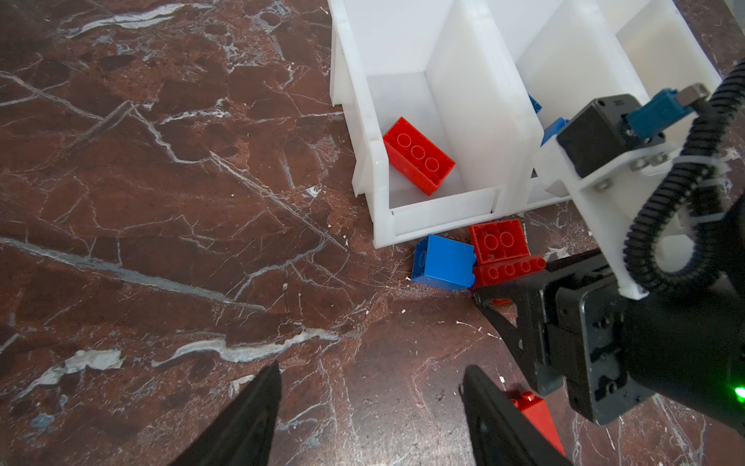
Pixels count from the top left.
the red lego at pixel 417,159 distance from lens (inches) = 9.1
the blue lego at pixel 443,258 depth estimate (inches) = 8.0
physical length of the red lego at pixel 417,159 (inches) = 2.5
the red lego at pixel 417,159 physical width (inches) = 1.5
